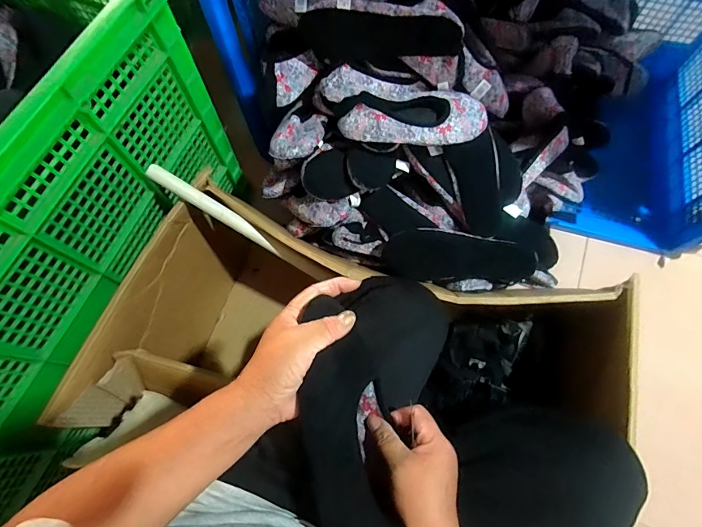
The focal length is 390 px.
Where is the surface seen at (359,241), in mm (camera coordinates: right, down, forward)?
(17, -42, 748)

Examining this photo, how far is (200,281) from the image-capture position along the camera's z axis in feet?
2.52

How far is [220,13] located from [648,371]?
5.661 feet

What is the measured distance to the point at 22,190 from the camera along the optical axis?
448 mm

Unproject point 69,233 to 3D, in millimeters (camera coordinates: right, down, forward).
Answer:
(-378, -40, 527)

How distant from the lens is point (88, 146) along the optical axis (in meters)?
0.51

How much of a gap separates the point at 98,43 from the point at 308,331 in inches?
17.05

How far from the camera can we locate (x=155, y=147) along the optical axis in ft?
2.06

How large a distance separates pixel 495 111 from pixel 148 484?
0.79 m

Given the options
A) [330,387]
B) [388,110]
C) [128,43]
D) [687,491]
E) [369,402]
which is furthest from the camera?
[687,491]

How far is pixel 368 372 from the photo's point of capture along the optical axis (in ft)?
1.17

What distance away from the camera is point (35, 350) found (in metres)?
0.54

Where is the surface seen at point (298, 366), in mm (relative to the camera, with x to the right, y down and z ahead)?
(-45, 88, 334)

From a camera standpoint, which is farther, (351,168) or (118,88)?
(351,168)

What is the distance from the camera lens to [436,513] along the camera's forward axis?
0.34 metres

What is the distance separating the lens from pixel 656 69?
106.0 cm

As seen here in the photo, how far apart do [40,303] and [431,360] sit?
20.42 inches

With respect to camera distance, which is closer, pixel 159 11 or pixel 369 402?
pixel 369 402

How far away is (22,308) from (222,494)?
35.9cm

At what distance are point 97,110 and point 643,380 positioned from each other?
178.7 cm

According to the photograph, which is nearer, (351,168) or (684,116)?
(351,168)

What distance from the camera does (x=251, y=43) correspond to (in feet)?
2.55

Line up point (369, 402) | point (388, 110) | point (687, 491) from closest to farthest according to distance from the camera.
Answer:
point (369, 402)
point (388, 110)
point (687, 491)
